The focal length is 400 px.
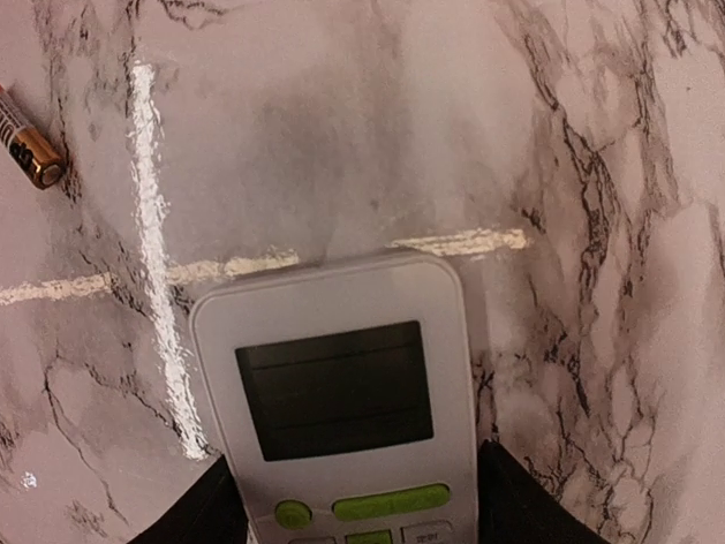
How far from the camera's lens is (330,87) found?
0.084 metres

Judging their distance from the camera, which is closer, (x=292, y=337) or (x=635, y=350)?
(x=292, y=337)

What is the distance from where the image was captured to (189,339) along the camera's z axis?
8.9cm

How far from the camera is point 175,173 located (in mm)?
85

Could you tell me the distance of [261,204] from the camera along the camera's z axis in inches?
3.41

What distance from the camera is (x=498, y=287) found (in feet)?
0.298

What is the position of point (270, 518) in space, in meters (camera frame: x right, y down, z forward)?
(-0.021, 0.057, 0.078)

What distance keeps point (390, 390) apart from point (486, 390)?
3.3 centimetres

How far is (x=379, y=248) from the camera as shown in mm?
89

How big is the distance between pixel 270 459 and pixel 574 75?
0.388 ft

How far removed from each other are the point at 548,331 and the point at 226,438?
8.0 centimetres

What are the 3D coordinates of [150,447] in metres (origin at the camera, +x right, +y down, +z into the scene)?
(-0.059, 0.049, 0.092)

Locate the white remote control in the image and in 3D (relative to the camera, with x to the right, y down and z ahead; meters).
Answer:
(341,341), at (-0.004, 0.013, 0.073)

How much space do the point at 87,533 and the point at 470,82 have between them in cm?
18.6

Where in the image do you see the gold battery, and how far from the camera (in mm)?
[29,140], 74 mm

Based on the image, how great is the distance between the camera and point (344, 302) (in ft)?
0.239

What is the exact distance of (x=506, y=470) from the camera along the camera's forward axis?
3.06 inches

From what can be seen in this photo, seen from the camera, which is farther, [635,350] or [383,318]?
[635,350]
